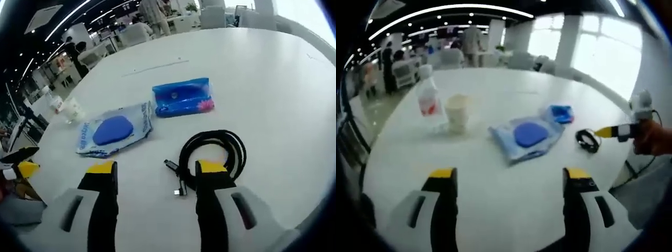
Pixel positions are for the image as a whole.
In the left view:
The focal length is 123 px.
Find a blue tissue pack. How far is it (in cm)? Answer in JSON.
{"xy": [184, 96], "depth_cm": 25.9}
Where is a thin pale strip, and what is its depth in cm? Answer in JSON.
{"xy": [154, 67], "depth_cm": 46.9}
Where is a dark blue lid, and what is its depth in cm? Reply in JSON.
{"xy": [112, 133], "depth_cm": 26.7}
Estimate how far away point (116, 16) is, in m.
2.312
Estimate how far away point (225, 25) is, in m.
1.343
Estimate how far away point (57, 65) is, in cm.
393.5
